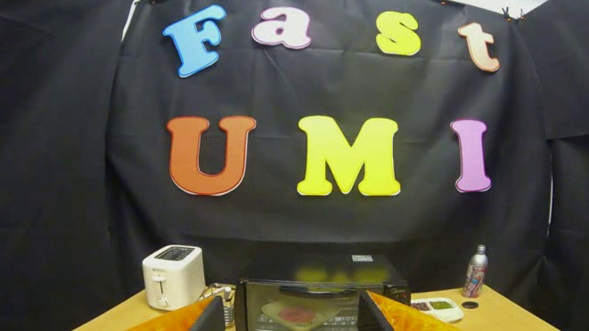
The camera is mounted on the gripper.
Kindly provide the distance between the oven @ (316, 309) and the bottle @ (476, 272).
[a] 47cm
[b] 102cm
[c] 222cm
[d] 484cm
[a]

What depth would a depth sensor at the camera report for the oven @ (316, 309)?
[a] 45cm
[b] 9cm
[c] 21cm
[a]

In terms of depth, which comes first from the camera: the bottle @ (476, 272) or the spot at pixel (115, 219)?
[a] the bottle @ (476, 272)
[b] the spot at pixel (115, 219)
[a]

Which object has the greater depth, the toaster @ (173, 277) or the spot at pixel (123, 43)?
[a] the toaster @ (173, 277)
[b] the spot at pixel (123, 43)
[b]

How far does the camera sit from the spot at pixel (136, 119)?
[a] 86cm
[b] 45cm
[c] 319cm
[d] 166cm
[a]

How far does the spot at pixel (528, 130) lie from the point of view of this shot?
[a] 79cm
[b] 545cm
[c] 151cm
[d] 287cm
[a]

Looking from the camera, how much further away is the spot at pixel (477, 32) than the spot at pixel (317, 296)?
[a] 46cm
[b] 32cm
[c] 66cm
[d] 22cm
[a]

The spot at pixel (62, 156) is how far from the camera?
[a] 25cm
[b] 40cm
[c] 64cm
[c]

